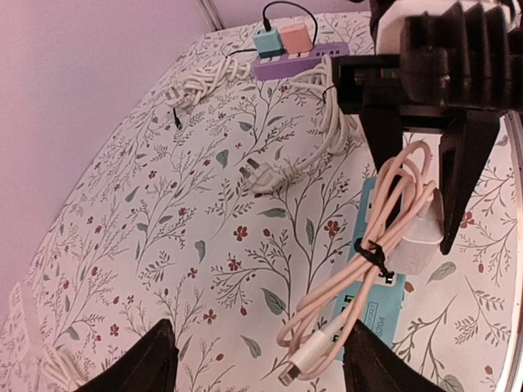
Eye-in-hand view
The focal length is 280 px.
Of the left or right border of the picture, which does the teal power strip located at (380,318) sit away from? left
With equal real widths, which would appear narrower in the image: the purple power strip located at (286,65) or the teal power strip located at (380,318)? the purple power strip
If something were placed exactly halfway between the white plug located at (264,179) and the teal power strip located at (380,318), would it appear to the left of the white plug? no
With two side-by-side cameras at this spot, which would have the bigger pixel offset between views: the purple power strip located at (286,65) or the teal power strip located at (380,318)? the teal power strip
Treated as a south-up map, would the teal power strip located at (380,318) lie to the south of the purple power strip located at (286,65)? no
